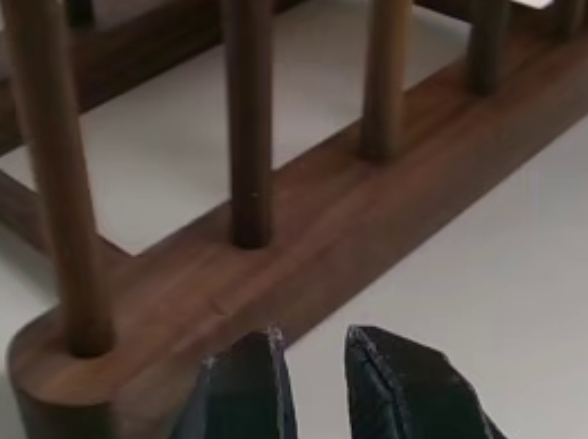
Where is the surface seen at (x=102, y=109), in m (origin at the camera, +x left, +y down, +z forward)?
(0.051, -0.029, 0.237)

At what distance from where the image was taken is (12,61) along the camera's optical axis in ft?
0.36

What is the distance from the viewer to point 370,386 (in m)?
0.09

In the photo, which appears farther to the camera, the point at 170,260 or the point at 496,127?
the point at 496,127

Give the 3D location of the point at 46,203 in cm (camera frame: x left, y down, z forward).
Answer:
(3.5, -0.2, 12.3)

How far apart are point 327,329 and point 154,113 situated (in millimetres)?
90

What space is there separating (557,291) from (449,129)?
0.136 feet

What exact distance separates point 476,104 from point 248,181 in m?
0.07

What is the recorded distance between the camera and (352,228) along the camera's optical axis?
171 mm

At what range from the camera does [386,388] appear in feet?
0.27

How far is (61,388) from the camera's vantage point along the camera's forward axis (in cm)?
13.4

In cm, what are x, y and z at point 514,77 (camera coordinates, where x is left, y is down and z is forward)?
(-5.1, -3.3, 21.4)

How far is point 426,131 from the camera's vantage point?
0.641 feet

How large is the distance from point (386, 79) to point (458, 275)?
44 mm

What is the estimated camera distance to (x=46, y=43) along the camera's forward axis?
109 mm

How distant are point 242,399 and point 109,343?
2.67 inches

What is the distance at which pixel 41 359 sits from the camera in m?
0.14

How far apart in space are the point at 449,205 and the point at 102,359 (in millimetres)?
90

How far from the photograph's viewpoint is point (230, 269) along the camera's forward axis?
0.16 m
